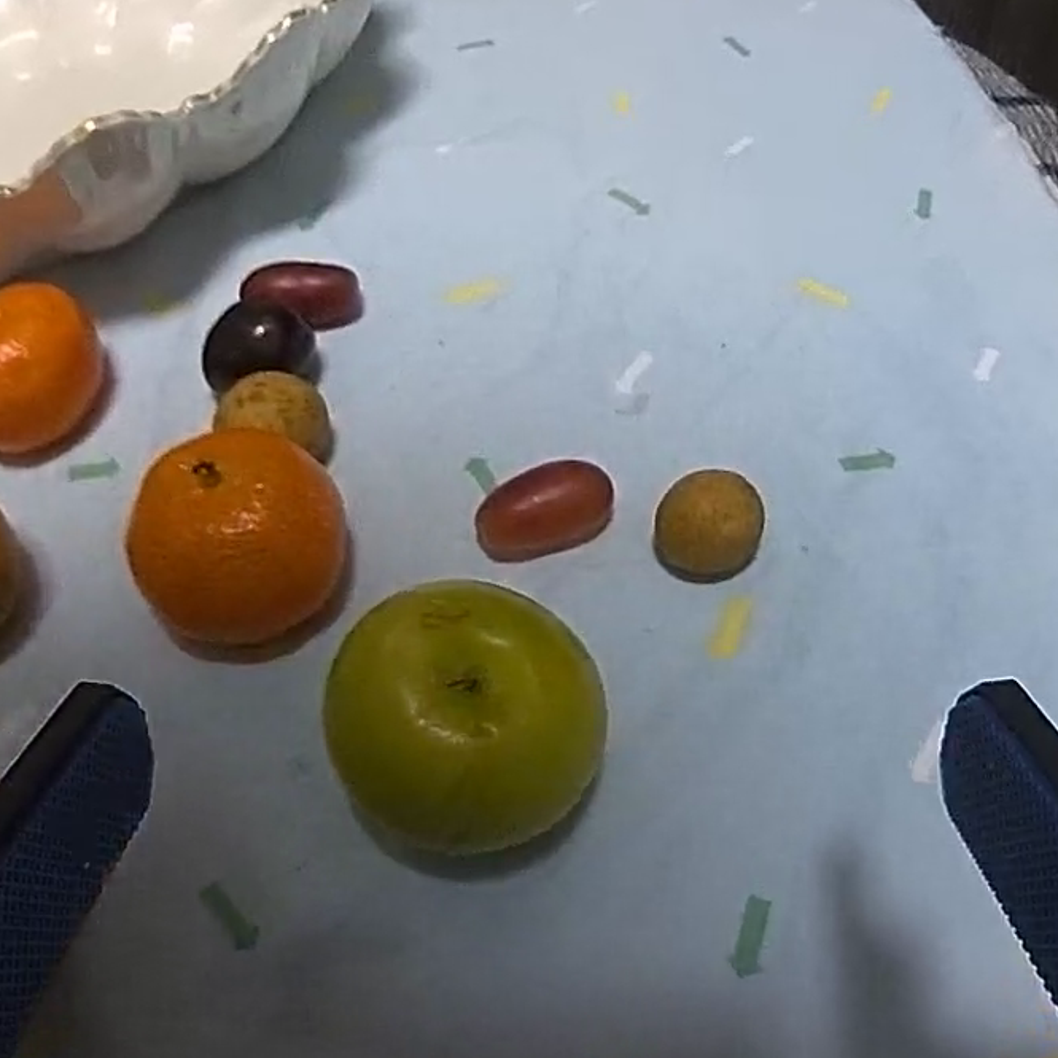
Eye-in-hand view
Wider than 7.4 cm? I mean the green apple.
no
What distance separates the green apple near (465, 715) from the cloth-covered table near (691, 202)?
19.3 cm
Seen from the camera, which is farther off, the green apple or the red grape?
The red grape, it's more distant.
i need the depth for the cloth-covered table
That's 29.4 cm.
